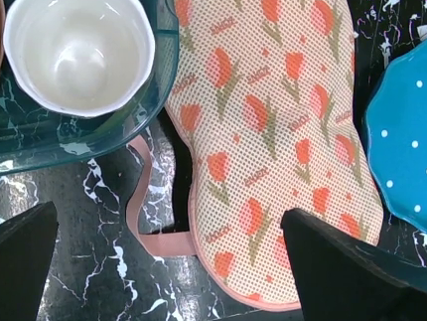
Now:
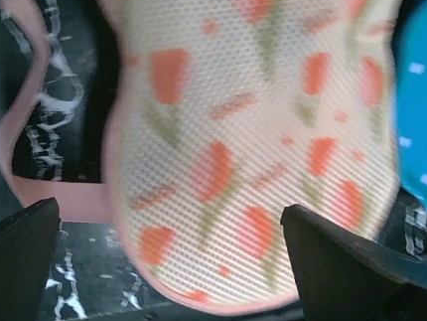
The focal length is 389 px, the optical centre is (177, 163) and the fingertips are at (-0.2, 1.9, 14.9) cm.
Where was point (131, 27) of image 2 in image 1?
[196, 145]
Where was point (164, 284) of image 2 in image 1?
[233, 290]
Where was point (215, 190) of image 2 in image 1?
[256, 227]
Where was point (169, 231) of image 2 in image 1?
[231, 254]
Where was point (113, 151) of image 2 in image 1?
[193, 210]
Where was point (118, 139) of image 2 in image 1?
[195, 203]
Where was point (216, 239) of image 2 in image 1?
[262, 258]
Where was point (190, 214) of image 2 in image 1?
[243, 243]
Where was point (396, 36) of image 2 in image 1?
[358, 118]
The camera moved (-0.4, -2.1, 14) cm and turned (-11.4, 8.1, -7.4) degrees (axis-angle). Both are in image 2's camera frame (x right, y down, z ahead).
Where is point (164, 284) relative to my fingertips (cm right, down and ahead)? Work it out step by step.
Match in image 1: (233, 290)
Lens distortion: small
Corrected for the turn = (233, 290) rotated by (11.4, -8.1, 7.4) degrees = (165, 210)
Shift in y = 210 - 284 = -74 px
Pixels from centre = 210 - 163 = 47 px
Depth = (focal length · move down - pixels from centre · move ahead) / shift = (389 · (-2.1) - 47 · 14) / (-74) = (-816.9 - 658) / (-74) = -1474.9 / (-74) = 19.9 cm
Right of the camera = (x - centre x) · depth / focal length = (164 - 177) · 19.9 / 389 = -0.7 cm
Down from the camera = (y - centre y) · depth / focal length = (284 - 163) · 19.9 / 389 = 6.2 cm
From the fingertips = (right, down, depth) - fingertips = (-0.7, 6.2, 19.9) - (-0.2, 1.9, 14.9) = (-0.5, 4.3, 5.0) cm
Would the fingertips close on that exact spot? no
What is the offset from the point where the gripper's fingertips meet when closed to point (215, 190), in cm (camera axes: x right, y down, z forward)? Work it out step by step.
Match in image 1: (256, 227)
Lens distortion: small
Corrected for the turn = (256, 227) rotated by (11.4, -8.1, 7.4) degrees = (196, 155)
Shift in y = 155 - 190 = -35 px
Pixels from centre = 155 - 163 = -8 px
Depth = (focal length · move down - pixels from centre · move ahead) / shift = (389 · (-2.1) - (-8) · 14) / (-35) = (-816.9 - (-112)) / (-35) = -704.9 / (-35) = 20.1 cm
Right of the camera = (x - centre x) · depth / focal length = (215 - 177) · 20.1 / 389 = 2.0 cm
Down from the camera = (y - centre y) · depth / focal length = (190 - 163) · 20.1 / 389 = 1.4 cm
From the fingertips = (right, down, depth) - fingertips = (2.0, 1.4, 20.1) - (-0.2, 1.9, 14.9) = (2.2, -0.5, 5.2) cm
Would the fingertips close on that exact spot? no
